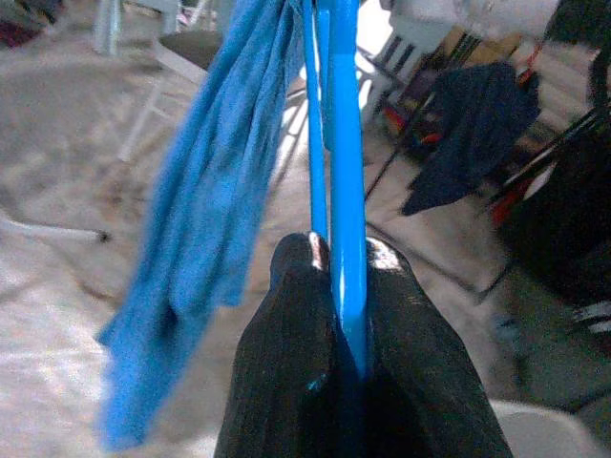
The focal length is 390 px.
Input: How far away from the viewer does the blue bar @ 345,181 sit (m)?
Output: Maybe 0.079m.
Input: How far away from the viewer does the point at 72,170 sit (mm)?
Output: Roughly 1052mm from the viewpoint.
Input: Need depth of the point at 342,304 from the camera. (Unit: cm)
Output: Around 6.9cm.
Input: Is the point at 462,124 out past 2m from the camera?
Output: no
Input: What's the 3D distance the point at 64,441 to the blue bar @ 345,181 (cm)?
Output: Looks like 81.6cm.
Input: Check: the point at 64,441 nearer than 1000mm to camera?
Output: yes
